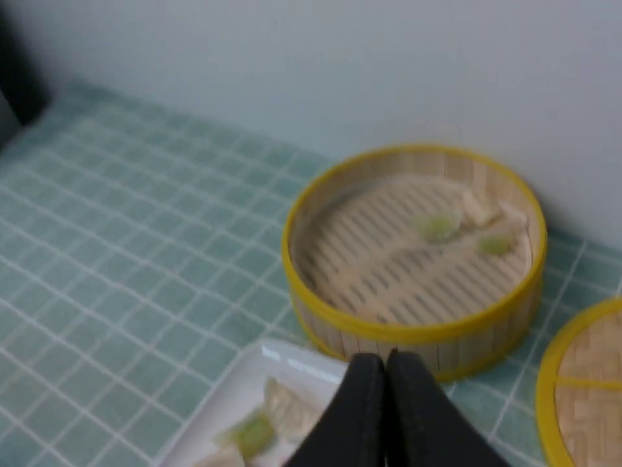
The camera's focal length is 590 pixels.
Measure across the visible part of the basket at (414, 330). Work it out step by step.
Physical span: about 24.4 cm
Edges: (283, 228), (541, 285)
Span in the image = sqrt((541 - 283)^2 + (285 - 228)^2) = 264 px
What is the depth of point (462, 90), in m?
0.591
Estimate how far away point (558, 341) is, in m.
0.529
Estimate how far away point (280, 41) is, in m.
0.664
